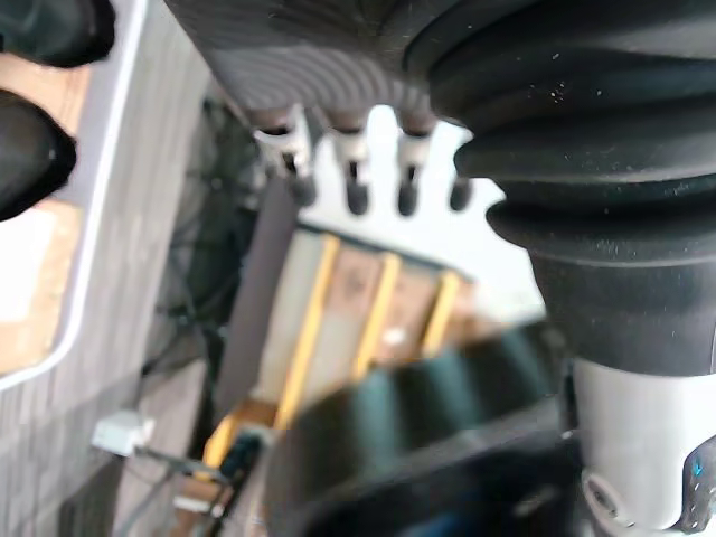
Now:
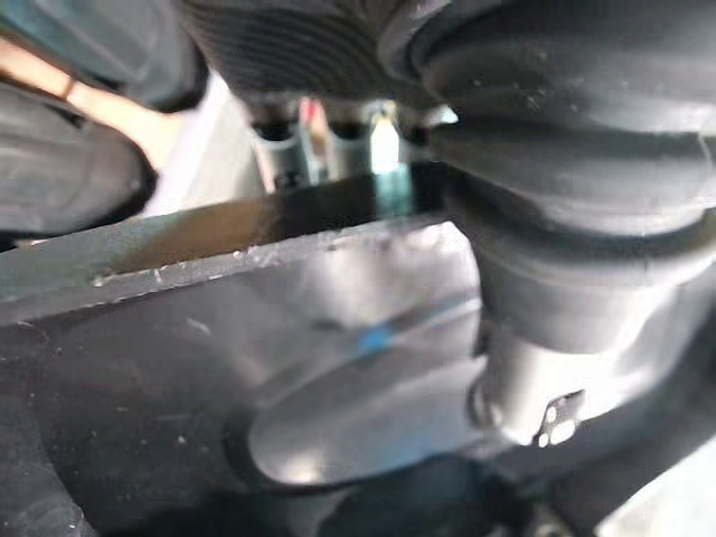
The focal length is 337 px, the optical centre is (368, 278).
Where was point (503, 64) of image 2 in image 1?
on the gripper
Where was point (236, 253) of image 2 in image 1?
moved
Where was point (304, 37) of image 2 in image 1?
on the gripper
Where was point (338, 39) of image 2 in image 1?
on the gripper
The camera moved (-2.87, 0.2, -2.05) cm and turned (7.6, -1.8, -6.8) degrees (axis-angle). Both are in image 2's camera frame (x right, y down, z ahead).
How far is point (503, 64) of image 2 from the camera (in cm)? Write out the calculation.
Same point in image 1: it moves with the camera, so can't triangulate
Depth ≈ 4.8 cm
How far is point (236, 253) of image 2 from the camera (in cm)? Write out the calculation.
Same point in image 1: it moved, so can't triangulate
Depth ≈ 6.6 cm
